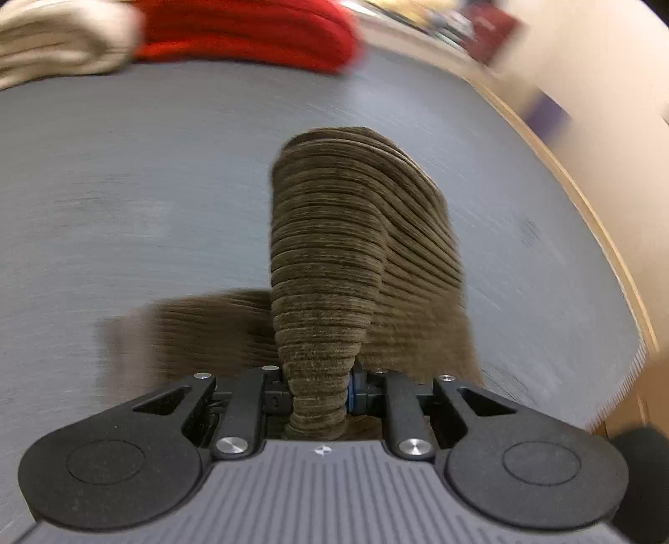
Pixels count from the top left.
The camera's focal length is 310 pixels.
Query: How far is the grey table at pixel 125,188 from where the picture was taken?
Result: 13.0 in.
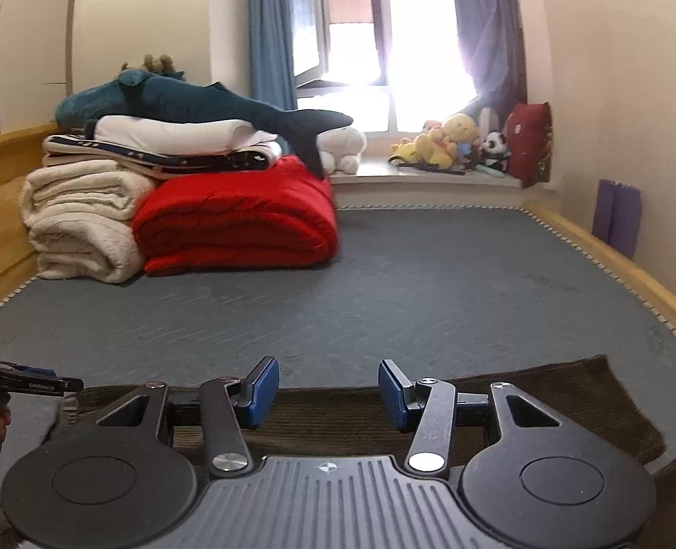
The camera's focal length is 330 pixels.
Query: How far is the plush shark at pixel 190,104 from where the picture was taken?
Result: 34.0 in.
